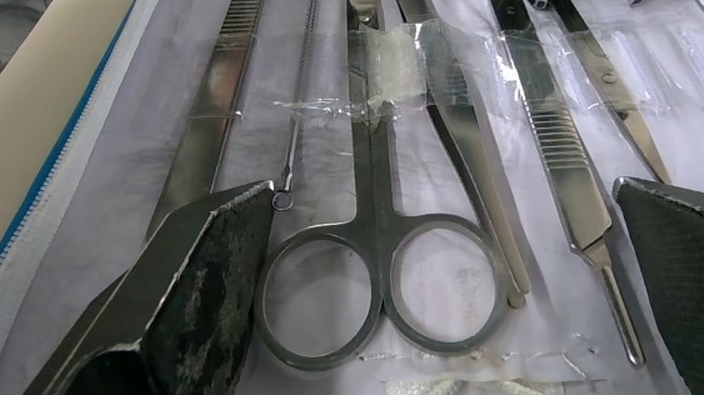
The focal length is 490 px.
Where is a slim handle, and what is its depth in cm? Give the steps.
Position in the image: (619, 309)
Edge pixels: (604, 265), (639, 367)
Apparent span = sqrt((639 - 604)^2 + (367 - 265)^2) = 108 px
Real span: about 1.8 cm
Distance from the camera = focal length * real span / apparent span = 490 * 1.8 / 108 = 8.2 cm
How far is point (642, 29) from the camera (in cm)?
13.5
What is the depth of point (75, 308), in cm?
8.5
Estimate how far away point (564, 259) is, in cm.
9.4
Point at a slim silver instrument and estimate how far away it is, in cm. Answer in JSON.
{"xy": [203, 143], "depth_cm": 11.2}
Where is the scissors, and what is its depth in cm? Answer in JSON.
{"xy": [378, 233], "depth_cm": 9.7}
